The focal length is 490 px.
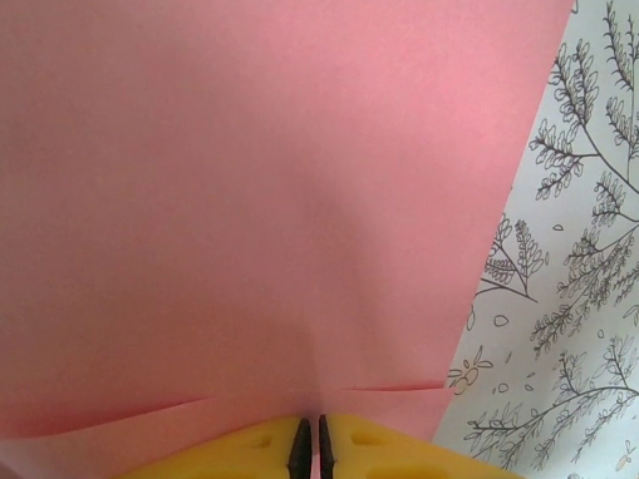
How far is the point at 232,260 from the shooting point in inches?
2.88

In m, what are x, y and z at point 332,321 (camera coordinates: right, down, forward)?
(0.002, 0.015, 0.089)

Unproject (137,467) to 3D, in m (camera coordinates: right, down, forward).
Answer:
(-0.028, 0.035, 0.074)

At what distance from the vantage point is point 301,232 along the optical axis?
79mm

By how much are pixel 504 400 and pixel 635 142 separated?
0.257 ft

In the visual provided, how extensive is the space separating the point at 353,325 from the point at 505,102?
0.053m

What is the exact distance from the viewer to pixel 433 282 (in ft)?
0.335

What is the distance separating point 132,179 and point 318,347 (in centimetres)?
4.5

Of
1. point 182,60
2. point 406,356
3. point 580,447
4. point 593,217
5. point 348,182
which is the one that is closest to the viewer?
point 182,60

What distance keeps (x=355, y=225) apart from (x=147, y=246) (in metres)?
0.036

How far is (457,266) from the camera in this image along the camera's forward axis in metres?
0.105

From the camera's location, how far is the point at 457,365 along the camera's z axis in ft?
0.382

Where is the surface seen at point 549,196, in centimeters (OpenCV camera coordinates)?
(5.4, -1.0, 11.7)

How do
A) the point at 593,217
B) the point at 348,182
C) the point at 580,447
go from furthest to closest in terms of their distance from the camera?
the point at 580,447 → the point at 593,217 → the point at 348,182

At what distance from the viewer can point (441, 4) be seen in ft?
0.269

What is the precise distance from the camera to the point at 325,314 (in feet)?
0.287

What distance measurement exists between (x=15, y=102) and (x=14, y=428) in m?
0.041

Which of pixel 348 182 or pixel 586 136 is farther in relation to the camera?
pixel 586 136

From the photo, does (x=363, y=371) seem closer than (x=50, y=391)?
No

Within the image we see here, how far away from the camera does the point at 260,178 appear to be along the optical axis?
0.072 metres

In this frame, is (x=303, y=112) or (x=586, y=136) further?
(x=586, y=136)

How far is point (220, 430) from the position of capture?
0.267 ft

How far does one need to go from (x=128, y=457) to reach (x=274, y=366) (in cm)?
2.7
